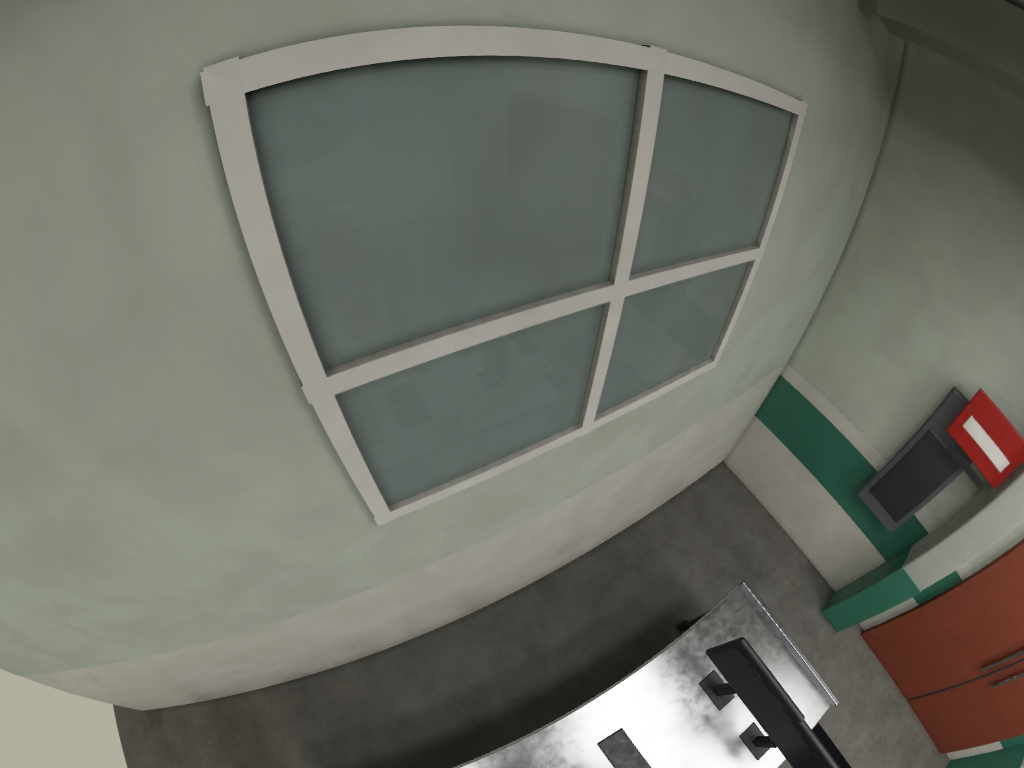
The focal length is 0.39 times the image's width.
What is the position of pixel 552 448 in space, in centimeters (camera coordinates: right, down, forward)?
(14.0, 22.3, 136.4)

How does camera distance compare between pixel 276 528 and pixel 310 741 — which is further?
pixel 310 741

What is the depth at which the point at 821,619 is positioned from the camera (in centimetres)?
233.1

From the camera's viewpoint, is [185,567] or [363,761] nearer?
[185,567]

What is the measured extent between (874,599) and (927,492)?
1.00 m

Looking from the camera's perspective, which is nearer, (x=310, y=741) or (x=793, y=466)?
(x=310, y=741)

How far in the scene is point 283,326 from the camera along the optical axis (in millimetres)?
600

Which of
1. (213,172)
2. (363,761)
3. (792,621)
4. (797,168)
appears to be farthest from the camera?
(792,621)

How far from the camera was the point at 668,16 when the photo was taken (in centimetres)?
52.3

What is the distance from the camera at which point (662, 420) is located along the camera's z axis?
182.5cm

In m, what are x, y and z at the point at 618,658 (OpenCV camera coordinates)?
(0.772, 1.991, 2.356)

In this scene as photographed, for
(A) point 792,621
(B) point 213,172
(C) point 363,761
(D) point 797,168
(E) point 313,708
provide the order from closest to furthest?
(B) point 213,172 → (D) point 797,168 → (C) point 363,761 → (E) point 313,708 → (A) point 792,621

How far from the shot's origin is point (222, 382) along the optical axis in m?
0.62

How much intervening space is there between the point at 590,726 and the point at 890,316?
9.584 feet

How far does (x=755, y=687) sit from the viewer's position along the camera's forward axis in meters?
1.17

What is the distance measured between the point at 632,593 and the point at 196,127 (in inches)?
132.82

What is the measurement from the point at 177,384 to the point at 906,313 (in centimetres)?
325.9

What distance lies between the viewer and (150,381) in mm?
520

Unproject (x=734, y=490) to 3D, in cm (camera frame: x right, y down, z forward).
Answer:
(213.0, 102.0, 333.0)

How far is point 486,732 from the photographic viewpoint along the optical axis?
1.98m

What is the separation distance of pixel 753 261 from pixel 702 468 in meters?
2.42

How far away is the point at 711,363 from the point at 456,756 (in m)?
2.89

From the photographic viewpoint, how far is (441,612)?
2.25 metres
